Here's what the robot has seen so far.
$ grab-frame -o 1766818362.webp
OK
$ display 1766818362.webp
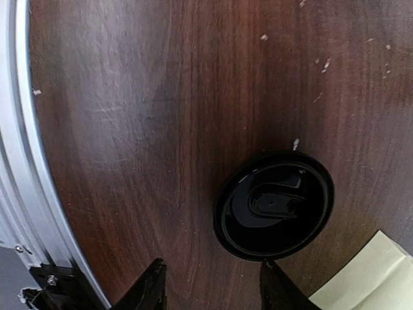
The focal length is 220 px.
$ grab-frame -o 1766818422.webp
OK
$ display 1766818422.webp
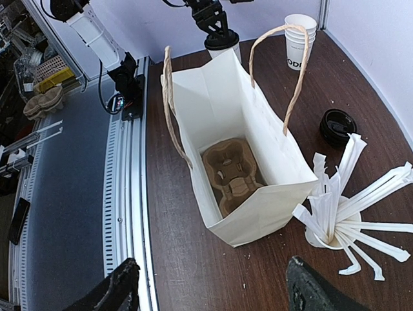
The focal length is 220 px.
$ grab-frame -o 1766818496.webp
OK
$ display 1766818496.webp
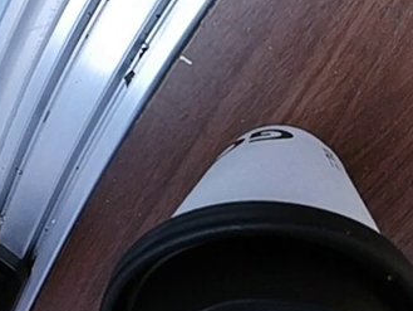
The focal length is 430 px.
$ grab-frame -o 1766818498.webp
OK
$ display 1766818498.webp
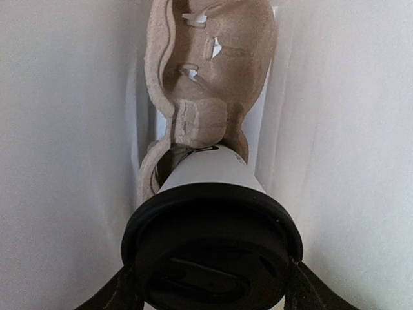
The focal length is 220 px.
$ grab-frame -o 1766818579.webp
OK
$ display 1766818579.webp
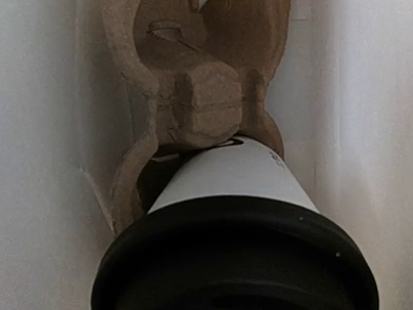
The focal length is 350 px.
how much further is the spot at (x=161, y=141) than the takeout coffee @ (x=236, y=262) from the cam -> 76 mm.
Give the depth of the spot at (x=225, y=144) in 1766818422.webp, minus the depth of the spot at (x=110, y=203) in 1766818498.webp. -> 261 mm.
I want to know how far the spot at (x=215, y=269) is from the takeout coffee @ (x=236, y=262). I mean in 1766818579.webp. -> 5 mm.
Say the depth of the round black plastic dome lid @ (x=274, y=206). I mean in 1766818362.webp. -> 158 mm.
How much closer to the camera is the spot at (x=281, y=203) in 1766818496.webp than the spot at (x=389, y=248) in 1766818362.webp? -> 96 mm.
